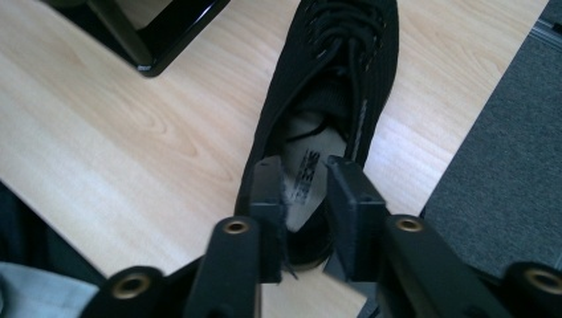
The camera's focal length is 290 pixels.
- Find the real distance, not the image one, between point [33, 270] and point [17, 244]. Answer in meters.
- 0.040m
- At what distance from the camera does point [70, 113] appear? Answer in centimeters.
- 26.6cm
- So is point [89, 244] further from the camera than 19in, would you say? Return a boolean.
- false
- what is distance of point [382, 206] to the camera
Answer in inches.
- 3.0in
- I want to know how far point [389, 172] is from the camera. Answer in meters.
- 0.244m
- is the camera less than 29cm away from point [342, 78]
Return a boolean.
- true
